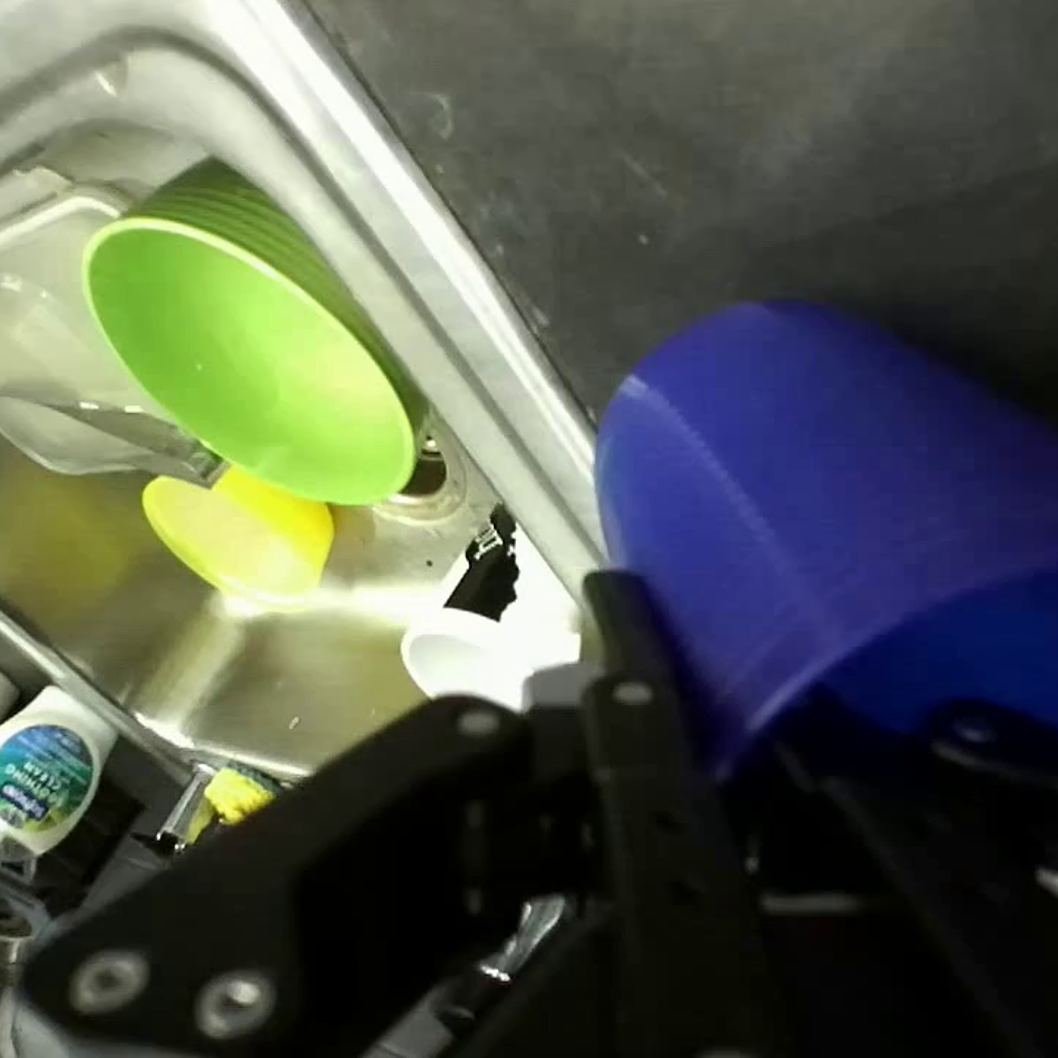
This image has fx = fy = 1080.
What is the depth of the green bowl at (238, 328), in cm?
40.4
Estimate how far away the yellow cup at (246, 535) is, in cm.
64.2
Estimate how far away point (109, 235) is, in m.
0.38
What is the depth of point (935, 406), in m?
0.15
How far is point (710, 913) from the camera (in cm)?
8.3
